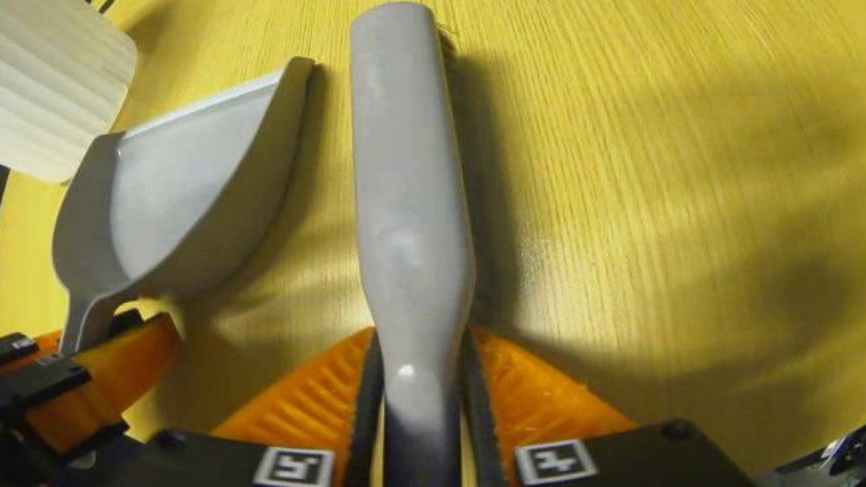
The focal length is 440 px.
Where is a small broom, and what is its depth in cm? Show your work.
Position in the image: (410, 203)
Edges: (373, 318), (469, 313)
Size in pixels = sqrt((469 - 373)^2 + (318 - 313)^2) = 96 px
Real size: about 2.7 cm
Depth = focal length * real size / size in pixels = 440 * 2.7 / 96 = 12.4 cm
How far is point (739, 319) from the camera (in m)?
0.12
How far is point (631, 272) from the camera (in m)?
0.14
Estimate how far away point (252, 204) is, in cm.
18.4
